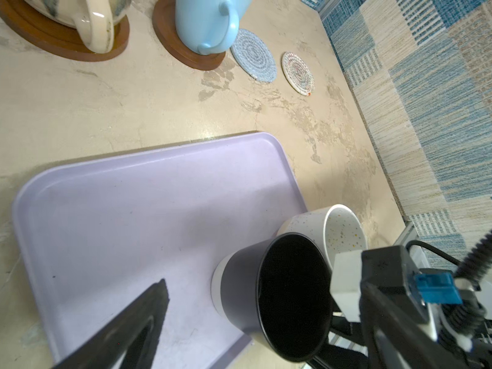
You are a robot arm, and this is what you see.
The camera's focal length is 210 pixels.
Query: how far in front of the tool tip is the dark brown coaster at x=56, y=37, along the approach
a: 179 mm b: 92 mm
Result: a: 179 mm
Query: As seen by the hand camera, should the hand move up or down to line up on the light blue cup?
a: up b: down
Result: a: up
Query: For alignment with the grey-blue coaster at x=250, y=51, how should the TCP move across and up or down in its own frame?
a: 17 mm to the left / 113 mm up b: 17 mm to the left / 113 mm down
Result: a: 17 mm to the left / 113 mm up
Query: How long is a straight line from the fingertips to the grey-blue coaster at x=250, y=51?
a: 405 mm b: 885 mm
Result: a: 405 mm
